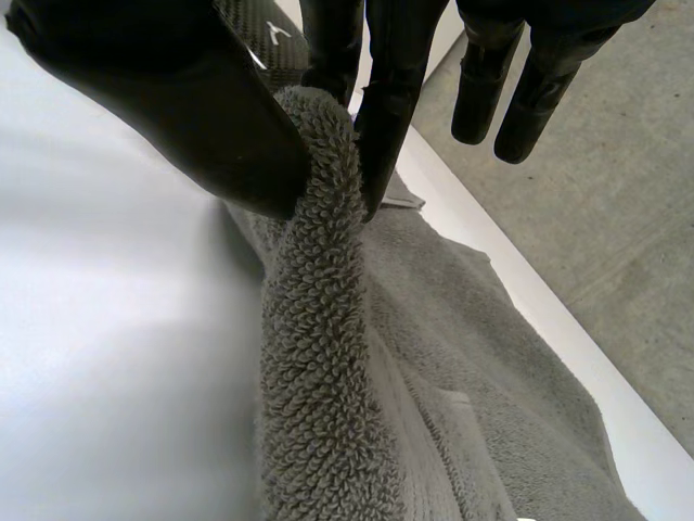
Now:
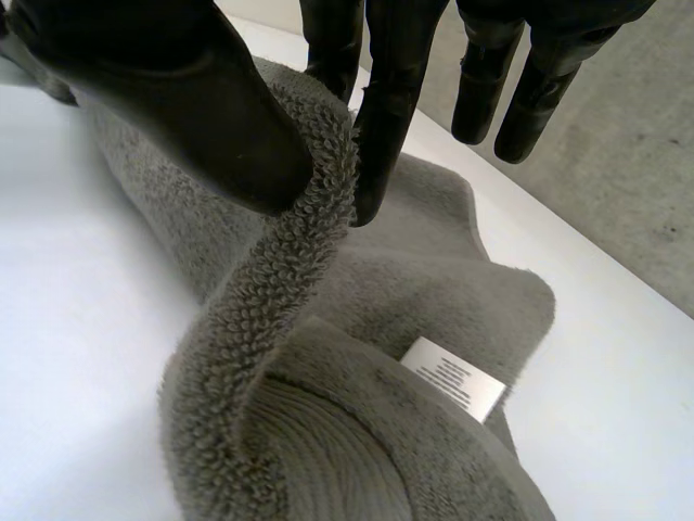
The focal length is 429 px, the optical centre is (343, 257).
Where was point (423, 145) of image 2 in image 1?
[476, 242]
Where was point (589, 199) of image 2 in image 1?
[637, 340]
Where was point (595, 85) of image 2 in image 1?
[666, 228]
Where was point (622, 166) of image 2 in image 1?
[680, 318]
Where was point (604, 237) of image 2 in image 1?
[646, 385]
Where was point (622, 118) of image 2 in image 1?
[690, 269]
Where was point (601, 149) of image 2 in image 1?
[660, 293]
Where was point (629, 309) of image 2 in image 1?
[665, 480]
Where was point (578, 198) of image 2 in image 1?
[625, 336]
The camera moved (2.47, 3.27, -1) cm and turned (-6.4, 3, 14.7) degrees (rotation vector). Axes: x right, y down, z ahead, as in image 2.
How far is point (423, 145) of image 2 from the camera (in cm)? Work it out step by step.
Same point in image 1: (476, 242)
Lens distortion: small
With the camera's turn undone = (476, 242) rotated by (6.4, -3, -14.7) degrees = (439, 164)
Shift in y = 164 − 145 = 19 px
Pixels from centre = 164 − 257 = -93 px
Depth = (focal length × move down − pixels from centre × move ahead) ÷ shift = (429 × 3.27 − (-93) × (-1)) ÷ 19 = (1402.83 − 93) ÷ 19 = 1309.83 ÷ 19 = 68.9 cm
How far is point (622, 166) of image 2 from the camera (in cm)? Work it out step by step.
Same point in image 1: (680, 318)
Lens distortion: small
With the camera's turn undone = (680, 318) rotated by (6.4, -3, -14.7) degrees = (644, 188)
Shift in x = 644 − 622 = 22 px
Pixels from centre = 644 − 343 = 301 px
Depth = (focal length × move right − pixels from centre × move ahead) ÷ shift = (429 × 2.47 − 301 × (-1)) ÷ 22 = (1059.63 − (-301)) ÷ 22 = 1360.63 ÷ 22 = 61.8 cm
